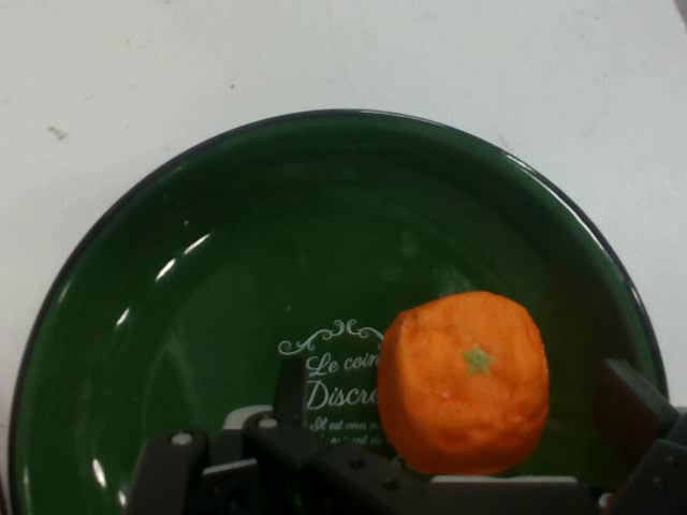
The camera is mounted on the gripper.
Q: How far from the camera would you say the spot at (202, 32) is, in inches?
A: 12.3 inches.
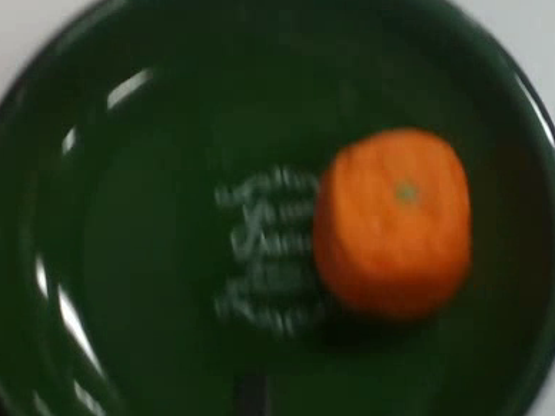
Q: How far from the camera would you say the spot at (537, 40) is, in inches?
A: 14.2 inches.
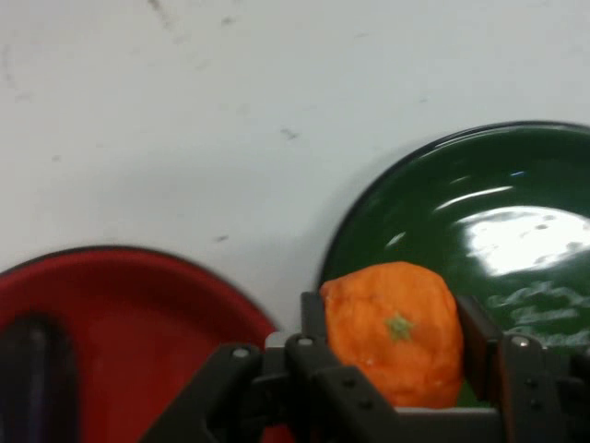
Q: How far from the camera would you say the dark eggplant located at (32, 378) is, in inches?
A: 10.8 inches.
